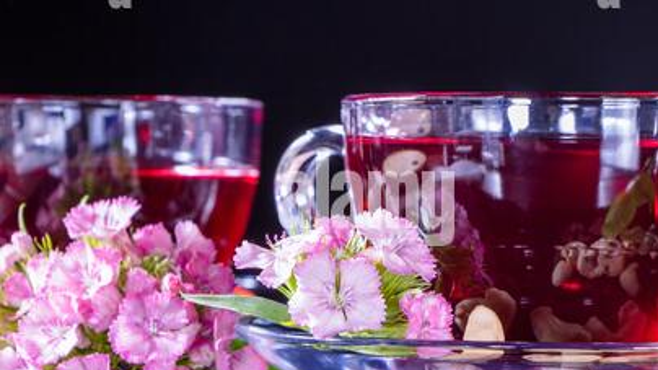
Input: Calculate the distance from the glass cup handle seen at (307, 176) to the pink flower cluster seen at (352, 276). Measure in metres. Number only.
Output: 0.093
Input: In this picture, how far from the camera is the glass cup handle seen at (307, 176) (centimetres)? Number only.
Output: 56.9
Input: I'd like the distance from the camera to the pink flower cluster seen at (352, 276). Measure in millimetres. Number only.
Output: 479
